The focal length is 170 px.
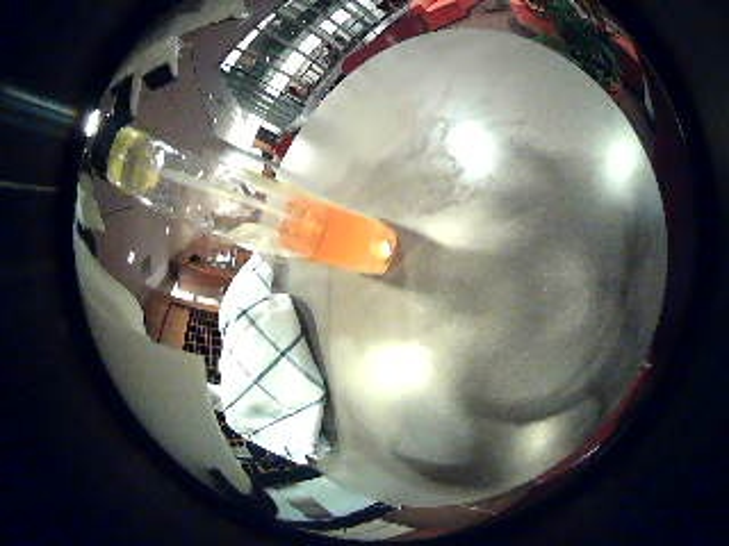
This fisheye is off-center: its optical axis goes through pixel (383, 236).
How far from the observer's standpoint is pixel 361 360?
108mm

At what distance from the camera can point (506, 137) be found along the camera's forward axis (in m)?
0.08

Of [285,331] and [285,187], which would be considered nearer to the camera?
[285,187]

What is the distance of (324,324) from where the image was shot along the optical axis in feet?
0.48

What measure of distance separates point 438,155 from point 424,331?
0.11m

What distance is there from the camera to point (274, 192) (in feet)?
0.20

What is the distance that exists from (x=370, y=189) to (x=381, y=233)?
0.211 ft

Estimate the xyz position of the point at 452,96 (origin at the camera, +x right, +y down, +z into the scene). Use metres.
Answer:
(0.056, -0.114, 0.119)

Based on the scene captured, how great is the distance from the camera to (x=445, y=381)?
0.225ft

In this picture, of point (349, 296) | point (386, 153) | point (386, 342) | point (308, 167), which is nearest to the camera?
point (386, 342)

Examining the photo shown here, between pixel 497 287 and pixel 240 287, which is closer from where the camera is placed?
pixel 497 287

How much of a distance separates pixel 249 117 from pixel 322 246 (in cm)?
529.0

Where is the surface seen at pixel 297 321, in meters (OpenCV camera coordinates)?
(-0.099, 0.103, 0.160)

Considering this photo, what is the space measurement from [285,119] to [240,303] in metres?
4.26

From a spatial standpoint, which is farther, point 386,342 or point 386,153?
point 386,153

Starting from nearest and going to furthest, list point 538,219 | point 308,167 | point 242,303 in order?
1. point 538,219
2. point 242,303
3. point 308,167

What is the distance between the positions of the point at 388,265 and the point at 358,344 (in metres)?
0.07

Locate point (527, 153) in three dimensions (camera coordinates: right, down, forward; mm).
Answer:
(77, -41, 72)

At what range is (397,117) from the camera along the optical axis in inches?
6.34

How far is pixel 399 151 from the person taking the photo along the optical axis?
0.14m

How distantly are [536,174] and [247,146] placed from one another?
5537 mm

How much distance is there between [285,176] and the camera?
1.583 ft

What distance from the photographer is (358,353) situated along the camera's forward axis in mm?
111
